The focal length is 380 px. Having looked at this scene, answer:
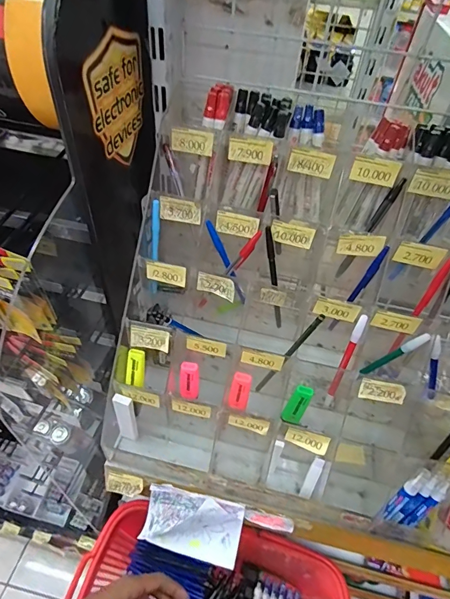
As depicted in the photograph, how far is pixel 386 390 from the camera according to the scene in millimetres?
448

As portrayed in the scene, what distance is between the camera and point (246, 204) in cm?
50.6

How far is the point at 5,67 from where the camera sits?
33.1 centimetres

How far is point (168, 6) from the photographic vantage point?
40.3 centimetres

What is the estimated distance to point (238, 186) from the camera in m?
0.50

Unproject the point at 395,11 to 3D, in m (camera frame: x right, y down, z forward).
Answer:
(0.367, -0.620, 0.807)

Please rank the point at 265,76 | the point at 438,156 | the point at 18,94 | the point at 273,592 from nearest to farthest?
the point at 18,94, the point at 438,156, the point at 265,76, the point at 273,592

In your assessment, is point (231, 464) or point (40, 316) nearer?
point (40, 316)

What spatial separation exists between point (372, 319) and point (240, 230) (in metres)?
0.19

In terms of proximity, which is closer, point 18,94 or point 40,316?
point 18,94

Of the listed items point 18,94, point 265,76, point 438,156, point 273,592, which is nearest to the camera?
point 18,94

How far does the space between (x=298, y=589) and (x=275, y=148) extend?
78.1cm

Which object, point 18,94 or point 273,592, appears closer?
point 18,94

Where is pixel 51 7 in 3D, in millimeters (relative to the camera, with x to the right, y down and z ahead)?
(-136, -230, 295)

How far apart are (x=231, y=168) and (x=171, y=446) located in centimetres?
41.4

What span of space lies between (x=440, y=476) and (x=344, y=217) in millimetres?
339

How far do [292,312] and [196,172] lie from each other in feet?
0.75

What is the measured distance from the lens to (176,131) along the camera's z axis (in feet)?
1.48

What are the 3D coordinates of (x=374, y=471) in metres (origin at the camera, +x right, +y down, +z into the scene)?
(0.204, 0.234, 0.511)

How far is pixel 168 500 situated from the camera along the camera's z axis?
0.52m

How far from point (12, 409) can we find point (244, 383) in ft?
1.38

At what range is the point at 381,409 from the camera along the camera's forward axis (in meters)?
0.51

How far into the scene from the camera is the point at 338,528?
49.9cm
